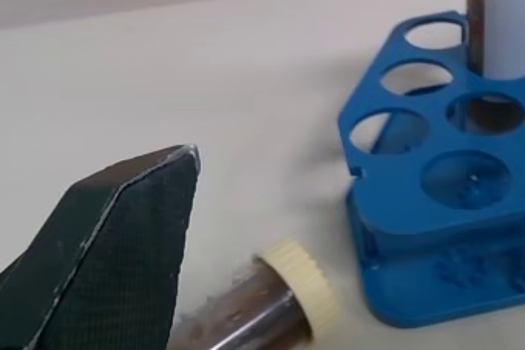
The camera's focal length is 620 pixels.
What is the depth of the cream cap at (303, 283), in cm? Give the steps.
True size ≈ 3.0 cm
Edges: (278, 244), (332, 327)
Size in the image = √((332 − 278)² + (327 − 244)²) = 99 px
Depth = focal length × true size ÷ size in the image = 620 × 3.0 ÷ 99 = 18.8 cm
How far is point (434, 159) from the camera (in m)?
0.20
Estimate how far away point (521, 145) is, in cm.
20.1
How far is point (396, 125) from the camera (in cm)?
24.2
